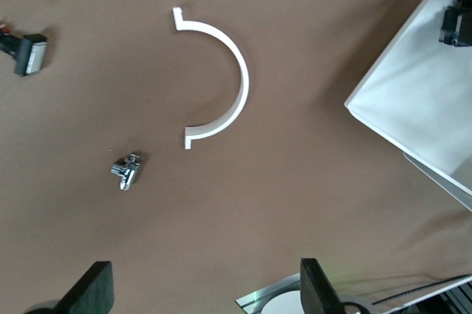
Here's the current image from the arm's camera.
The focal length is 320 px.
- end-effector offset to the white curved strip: 1.6 in to the left, 2.2 in up, 12.2 in forward
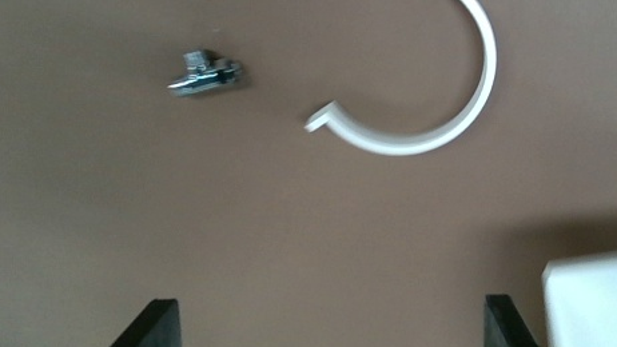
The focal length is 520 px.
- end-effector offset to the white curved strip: 0.6 in to the right, 0.5 in up, 11.6 in forward
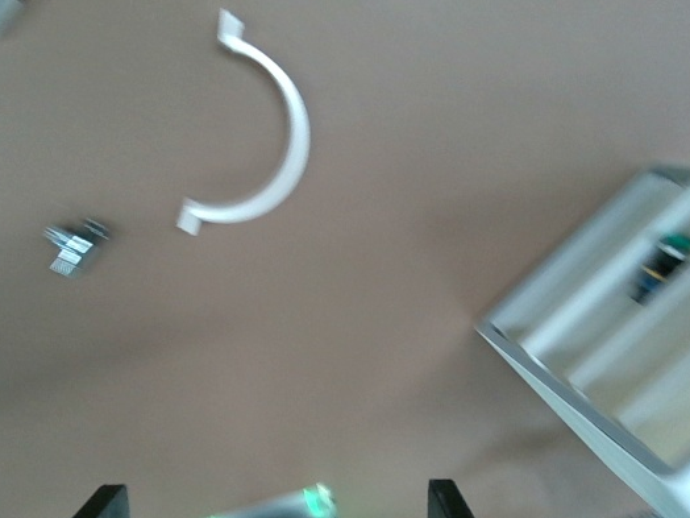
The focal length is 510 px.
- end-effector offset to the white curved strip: 1.0 in to the left, 5.6 in up, 13.8 in forward
